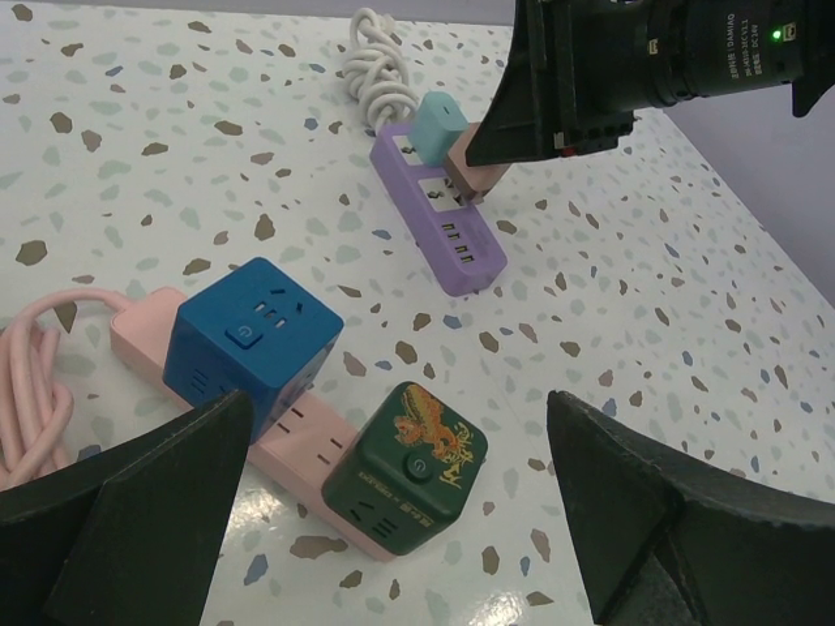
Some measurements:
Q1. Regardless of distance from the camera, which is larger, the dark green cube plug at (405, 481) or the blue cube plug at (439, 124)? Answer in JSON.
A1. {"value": "dark green cube plug"}

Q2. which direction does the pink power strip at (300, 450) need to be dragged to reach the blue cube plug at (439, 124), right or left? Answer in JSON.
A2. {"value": "right"}

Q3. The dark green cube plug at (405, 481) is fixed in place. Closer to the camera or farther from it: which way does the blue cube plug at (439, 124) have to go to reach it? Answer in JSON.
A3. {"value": "closer"}

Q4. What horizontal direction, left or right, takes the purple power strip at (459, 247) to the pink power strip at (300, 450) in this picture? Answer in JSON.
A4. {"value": "left"}

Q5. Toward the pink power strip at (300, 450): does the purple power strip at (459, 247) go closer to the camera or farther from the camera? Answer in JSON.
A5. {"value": "closer"}

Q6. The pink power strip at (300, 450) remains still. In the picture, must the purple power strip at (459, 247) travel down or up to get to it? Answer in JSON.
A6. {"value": "down"}

